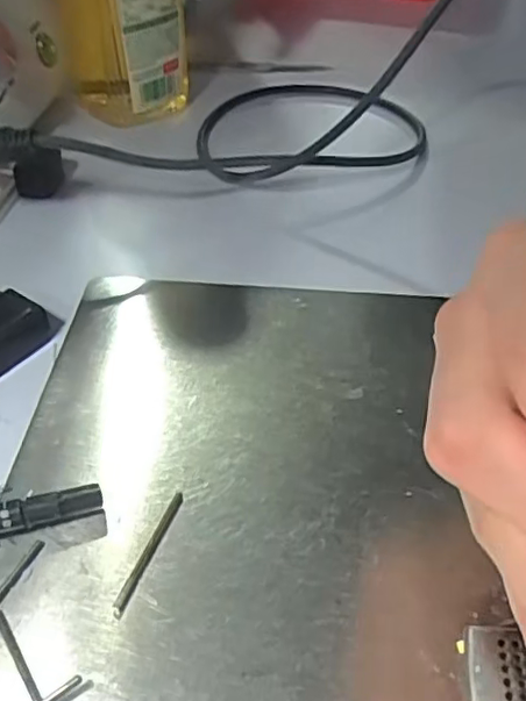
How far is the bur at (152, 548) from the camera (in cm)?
21.2
